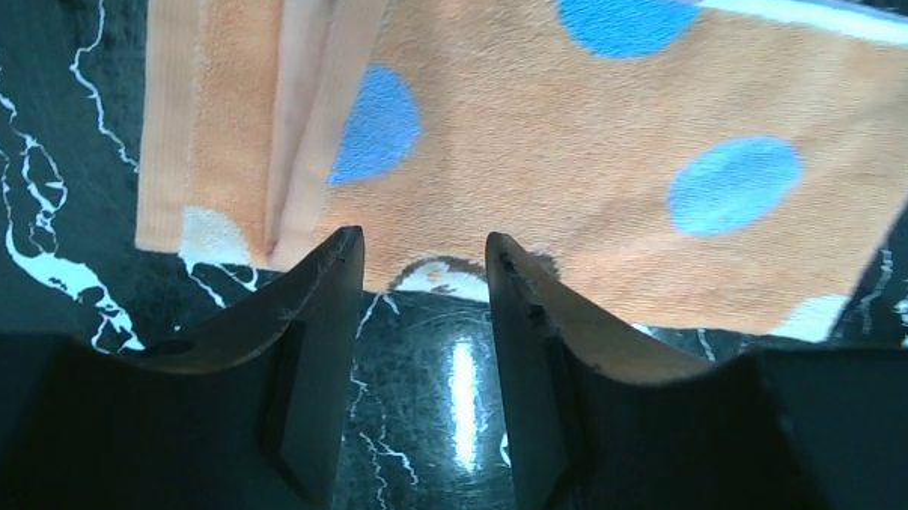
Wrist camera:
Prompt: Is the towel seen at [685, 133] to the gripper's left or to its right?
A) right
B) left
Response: A

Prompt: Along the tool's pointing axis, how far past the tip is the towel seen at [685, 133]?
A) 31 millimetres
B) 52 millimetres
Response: B

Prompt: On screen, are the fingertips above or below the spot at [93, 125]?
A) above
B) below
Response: B

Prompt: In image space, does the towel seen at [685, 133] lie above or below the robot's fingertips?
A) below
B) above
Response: B

